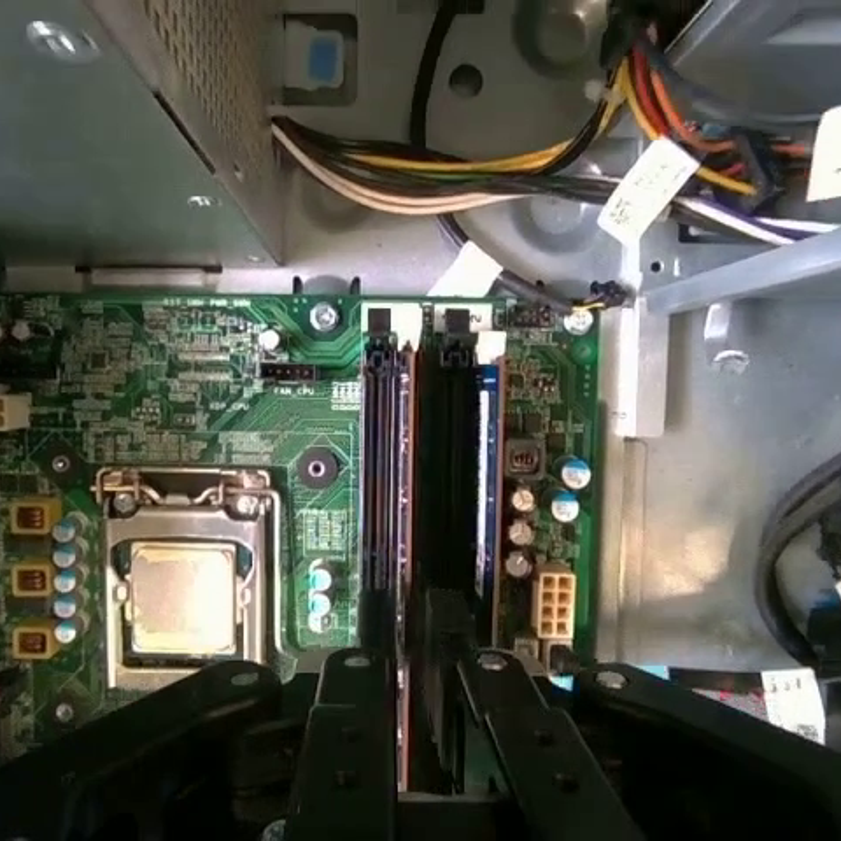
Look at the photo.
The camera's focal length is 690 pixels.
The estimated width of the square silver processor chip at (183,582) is 0.03 m.
